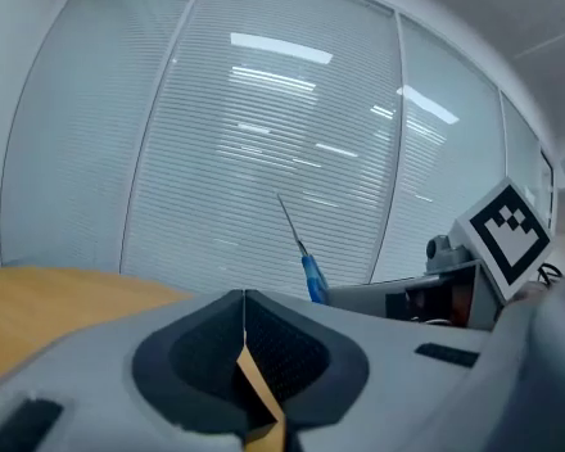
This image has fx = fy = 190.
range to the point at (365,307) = 5.3 inches
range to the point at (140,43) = 19.3 inches
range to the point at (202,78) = 23.5 inches
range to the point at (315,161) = 29.3 inches
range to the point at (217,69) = 23.8 inches
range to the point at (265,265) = 30.5 inches
